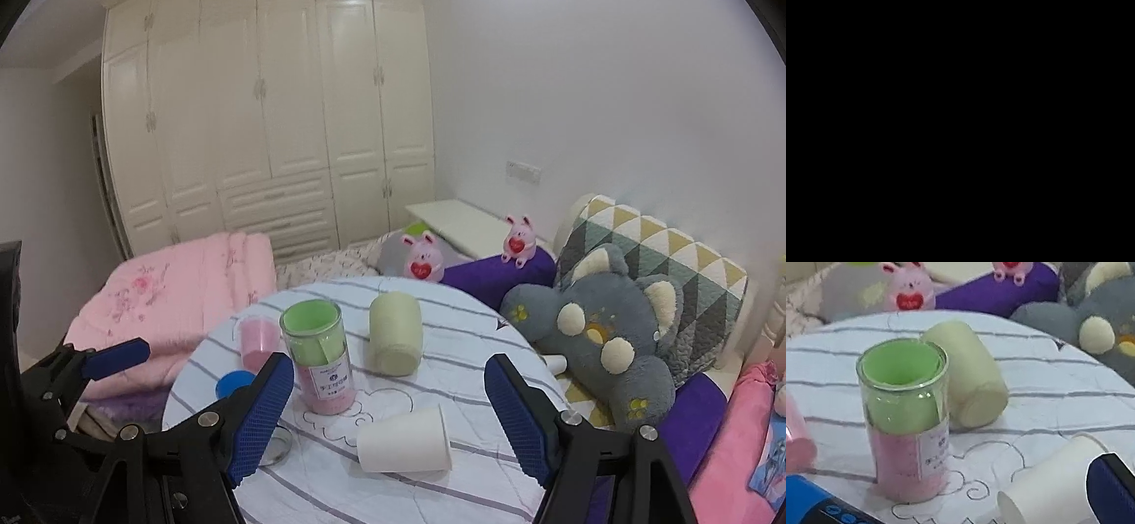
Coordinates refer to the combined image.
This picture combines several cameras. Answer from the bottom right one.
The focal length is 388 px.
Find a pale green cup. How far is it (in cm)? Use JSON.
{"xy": [968, 373], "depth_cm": 37.8}
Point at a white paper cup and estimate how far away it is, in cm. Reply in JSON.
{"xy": [1049, 491], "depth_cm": 26.0}
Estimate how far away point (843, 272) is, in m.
1.423
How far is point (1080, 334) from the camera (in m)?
0.898
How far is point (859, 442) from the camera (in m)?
0.382
